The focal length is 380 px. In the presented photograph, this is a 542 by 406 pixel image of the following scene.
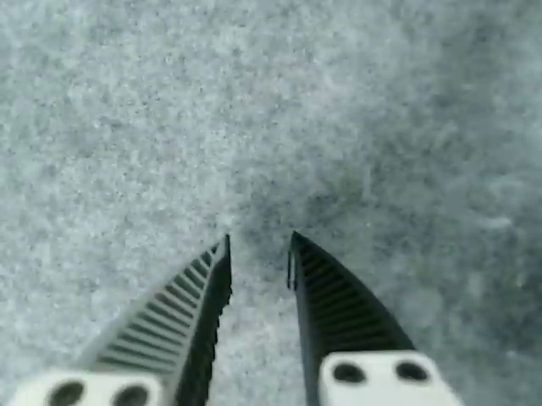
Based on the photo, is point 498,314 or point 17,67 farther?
point 17,67

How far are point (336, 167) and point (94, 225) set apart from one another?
89 millimetres

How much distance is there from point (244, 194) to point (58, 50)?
9.1 cm

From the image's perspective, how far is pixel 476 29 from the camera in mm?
100

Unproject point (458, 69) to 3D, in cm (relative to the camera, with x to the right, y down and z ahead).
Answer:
(5.2, -3.5, 10.3)

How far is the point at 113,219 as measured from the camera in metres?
0.138

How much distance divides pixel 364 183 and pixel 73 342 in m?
0.119

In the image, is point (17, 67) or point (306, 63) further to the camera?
point (17, 67)

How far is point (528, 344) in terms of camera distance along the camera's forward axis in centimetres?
10.8

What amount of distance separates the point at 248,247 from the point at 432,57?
77 millimetres

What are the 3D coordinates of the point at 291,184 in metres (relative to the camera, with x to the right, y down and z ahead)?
(0.009, -0.005, 0.120)

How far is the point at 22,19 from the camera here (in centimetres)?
14.8

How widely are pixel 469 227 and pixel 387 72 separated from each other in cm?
5.0

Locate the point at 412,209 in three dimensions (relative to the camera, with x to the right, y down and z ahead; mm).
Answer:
(43, 3, 112)

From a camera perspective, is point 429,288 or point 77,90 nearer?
point 429,288

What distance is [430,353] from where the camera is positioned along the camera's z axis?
11.3 centimetres

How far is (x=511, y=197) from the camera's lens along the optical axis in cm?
10.4

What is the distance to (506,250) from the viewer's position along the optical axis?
0.346 feet

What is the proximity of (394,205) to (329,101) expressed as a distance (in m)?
0.036

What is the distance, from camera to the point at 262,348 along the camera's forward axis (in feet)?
0.408

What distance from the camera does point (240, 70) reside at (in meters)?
0.122
